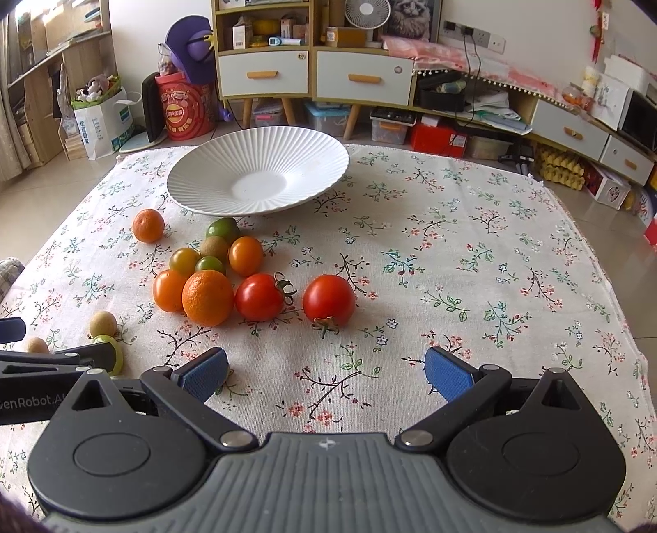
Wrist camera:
<question>If the tangerine at (208, 298) were dragged vertically to the bottom of the photo, would the bottom-right quarter contain it? Answer in JSON.</question>
<answer>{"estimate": "no"}</answer>
<question>To bring the red tomato at (329, 298) toward the tangerine at (208, 298), should the gripper drag it rightward in the image? Answer in JSON.</question>
<answer>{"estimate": "no"}</answer>
